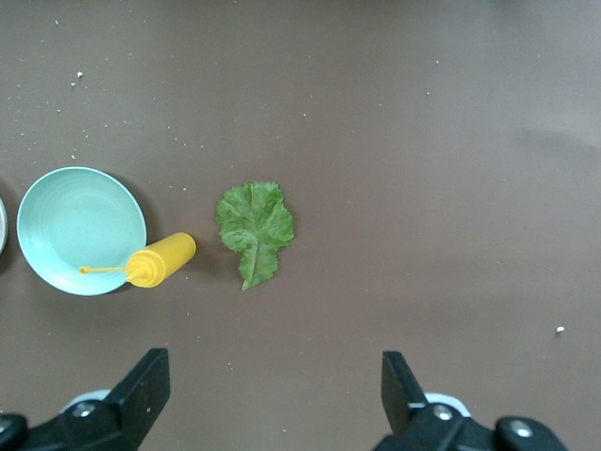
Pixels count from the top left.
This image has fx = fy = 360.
Input: When you look at this photo, can you tell me which of the two, the green lettuce leaf or the yellow squeeze bottle, is positioned farther away from the camera that took it? Format: JSON
Output: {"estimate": "green lettuce leaf"}
Input: Width across the green lettuce leaf, please. In millimetres, please. Format: JSON
Output: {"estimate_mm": 111}
Input: How far is the mint-green plate from where the picture was taken? In millimetres, please. Format: JSON
Output: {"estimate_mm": 569}
